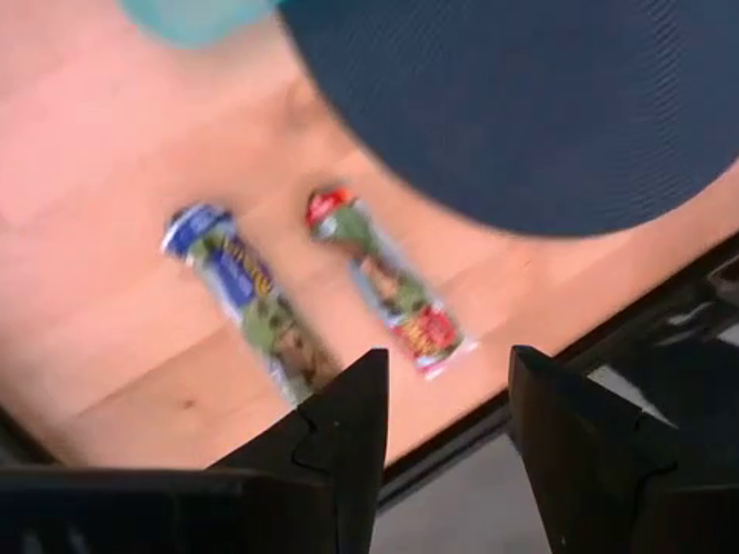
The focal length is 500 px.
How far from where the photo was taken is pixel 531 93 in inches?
11.23

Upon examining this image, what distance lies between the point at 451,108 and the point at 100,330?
0.717 ft

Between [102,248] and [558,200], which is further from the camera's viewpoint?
[558,200]

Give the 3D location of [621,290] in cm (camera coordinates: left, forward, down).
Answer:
(-17.9, 34.6, 0.9)

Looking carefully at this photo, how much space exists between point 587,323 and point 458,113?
0.177 m

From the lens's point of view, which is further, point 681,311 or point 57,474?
point 681,311

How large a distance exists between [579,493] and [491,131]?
24.7 cm

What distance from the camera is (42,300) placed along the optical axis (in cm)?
24.5

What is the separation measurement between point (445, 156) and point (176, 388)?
197 millimetres

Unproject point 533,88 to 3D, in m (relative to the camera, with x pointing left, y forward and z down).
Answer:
(-0.095, 0.285, -0.109)

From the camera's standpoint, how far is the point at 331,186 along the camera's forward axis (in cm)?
26.9

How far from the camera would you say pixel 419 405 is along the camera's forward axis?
0.323 m

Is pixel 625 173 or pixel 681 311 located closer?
pixel 625 173

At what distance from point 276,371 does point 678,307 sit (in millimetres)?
286

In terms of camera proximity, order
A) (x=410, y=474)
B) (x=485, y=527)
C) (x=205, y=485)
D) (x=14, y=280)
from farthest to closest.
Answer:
(x=485, y=527) → (x=410, y=474) → (x=14, y=280) → (x=205, y=485)

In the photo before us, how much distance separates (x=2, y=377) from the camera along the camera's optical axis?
0.816ft

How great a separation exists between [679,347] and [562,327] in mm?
90

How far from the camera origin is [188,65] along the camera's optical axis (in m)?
0.236

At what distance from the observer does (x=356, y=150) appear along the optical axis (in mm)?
268

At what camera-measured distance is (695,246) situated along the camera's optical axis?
0.355m

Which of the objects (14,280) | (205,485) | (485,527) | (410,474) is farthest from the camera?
(485,527)

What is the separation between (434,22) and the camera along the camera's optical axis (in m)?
0.260

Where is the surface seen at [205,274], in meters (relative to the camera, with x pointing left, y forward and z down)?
(0.078, 0.240, -0.001)
